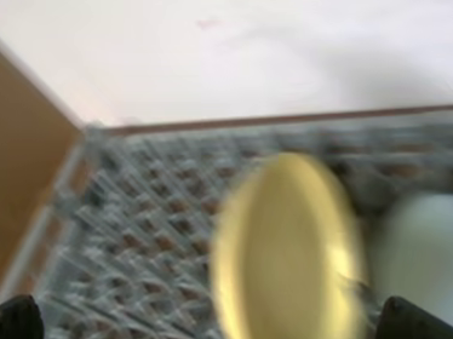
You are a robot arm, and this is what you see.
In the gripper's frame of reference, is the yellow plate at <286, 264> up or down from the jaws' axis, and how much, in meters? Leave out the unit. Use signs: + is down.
0.134
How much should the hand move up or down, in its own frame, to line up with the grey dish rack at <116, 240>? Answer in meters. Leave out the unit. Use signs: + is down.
0.232
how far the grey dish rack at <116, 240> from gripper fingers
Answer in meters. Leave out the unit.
0.449
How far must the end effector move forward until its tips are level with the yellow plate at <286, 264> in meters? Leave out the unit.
0.191
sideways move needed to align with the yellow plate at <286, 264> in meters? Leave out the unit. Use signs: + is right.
0.068
